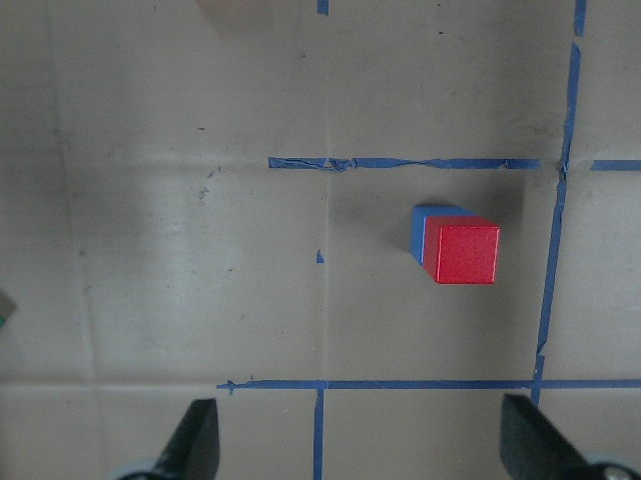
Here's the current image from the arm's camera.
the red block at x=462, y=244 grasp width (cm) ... 6
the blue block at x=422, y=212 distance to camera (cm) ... 43
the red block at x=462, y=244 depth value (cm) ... 37
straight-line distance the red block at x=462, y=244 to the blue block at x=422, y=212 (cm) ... 7
